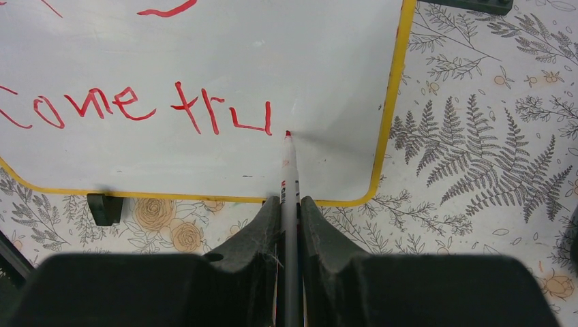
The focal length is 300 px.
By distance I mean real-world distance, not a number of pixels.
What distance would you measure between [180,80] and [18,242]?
252 mm

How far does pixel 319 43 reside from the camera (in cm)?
14.9

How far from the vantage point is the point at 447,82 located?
0.262 meters

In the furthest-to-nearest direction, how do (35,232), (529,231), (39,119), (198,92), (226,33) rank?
(35,232) > (529,231) > (39,119) > (198,92) > (226,33)

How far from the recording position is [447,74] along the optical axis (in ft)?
0.863

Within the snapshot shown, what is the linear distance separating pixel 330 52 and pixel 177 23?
0.080 m

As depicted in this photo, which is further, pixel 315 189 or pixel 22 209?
pixel 22 209

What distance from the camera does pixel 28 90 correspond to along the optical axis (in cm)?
18.8

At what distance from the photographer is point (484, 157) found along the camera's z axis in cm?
24.8

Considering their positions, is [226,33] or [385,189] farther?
[385,189]

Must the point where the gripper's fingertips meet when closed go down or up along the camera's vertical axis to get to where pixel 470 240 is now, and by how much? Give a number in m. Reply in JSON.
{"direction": "down", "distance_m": 0.042}

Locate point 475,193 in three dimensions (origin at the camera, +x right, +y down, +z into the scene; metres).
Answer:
(0.153, 0.022, 0.244)

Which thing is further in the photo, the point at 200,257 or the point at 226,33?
the point at 226,33

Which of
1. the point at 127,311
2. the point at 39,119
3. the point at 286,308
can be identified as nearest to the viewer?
the point at 127,311

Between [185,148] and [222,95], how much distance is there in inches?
2.14

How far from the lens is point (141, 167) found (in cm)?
22.3

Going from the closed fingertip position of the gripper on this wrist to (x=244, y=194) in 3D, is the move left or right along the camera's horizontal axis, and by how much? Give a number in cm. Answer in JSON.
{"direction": "left", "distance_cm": 3.6}

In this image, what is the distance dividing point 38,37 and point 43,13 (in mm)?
17

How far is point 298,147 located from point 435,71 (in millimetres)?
162

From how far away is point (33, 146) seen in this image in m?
0.220

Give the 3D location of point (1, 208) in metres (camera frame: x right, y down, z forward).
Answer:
(-0.283, 0.041, 0.284)

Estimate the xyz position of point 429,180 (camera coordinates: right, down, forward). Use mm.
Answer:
(117, 11, 250)

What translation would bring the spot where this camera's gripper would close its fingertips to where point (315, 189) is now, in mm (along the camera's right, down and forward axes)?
(18, -2, 69)

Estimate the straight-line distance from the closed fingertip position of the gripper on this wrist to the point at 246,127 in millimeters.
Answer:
65

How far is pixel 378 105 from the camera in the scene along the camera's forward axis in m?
0.168

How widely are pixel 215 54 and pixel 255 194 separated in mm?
110

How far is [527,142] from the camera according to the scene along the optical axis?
9.71 inches
